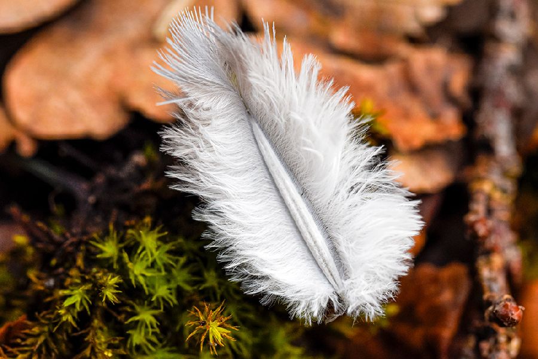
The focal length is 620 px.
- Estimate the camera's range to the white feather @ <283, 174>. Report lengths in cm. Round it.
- approximately 10 cm
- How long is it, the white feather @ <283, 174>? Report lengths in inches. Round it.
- approximately 2 in
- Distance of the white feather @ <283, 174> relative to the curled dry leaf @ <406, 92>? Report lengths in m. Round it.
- approximately 0.05 m
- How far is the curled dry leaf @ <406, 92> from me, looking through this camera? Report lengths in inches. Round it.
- approximately 5 in
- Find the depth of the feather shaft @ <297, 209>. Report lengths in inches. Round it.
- approximately 4 in
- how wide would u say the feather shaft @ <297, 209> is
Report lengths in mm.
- approximately 3 mm
